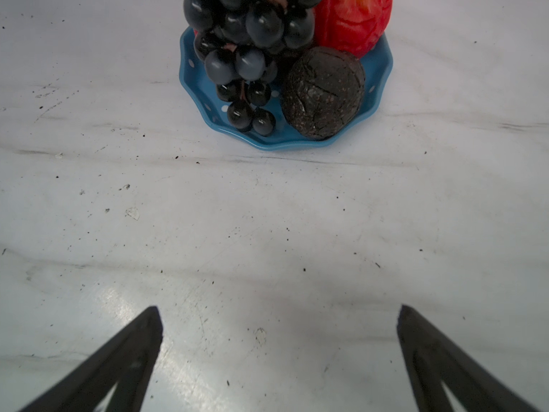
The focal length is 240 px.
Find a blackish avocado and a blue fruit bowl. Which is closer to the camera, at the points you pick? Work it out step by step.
Blackish avocado: pixel (322, 92), depth ≈ 16.1 cm
Blue fruit bowl: pixel (278, 142), depth ≈ 20.3 cm
Comparison: 16.1 < 20.3
Answer: blackish avocado
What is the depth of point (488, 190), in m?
0.203
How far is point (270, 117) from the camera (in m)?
0.192
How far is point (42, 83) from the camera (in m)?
0.247
